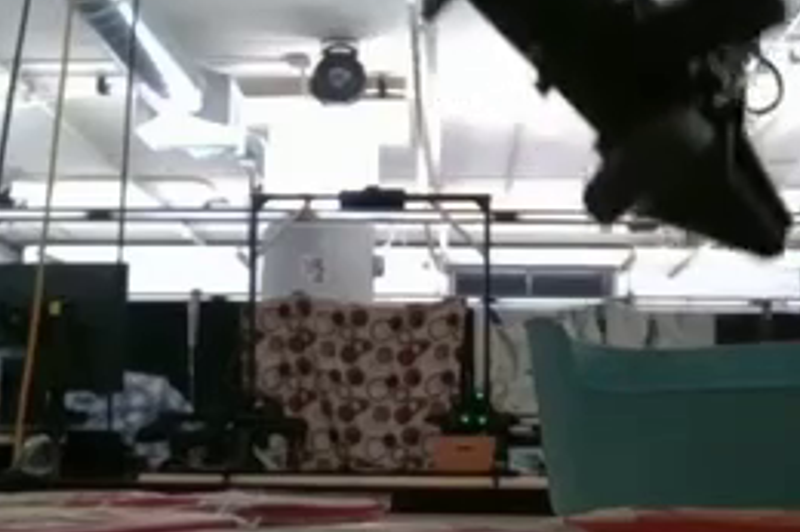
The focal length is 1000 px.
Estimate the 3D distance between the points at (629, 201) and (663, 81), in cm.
7.8
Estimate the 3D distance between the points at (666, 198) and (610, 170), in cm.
6.2
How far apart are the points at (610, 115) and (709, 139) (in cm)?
8.1
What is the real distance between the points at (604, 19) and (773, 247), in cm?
13.4
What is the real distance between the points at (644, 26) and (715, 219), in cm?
9.6
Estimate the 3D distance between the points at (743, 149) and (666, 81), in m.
0.08
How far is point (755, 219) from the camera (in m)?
0.47
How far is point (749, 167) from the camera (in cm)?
51.4
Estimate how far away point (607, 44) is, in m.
0.46
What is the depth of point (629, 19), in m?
0.46
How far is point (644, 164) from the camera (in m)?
0.41
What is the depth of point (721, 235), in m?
0.48
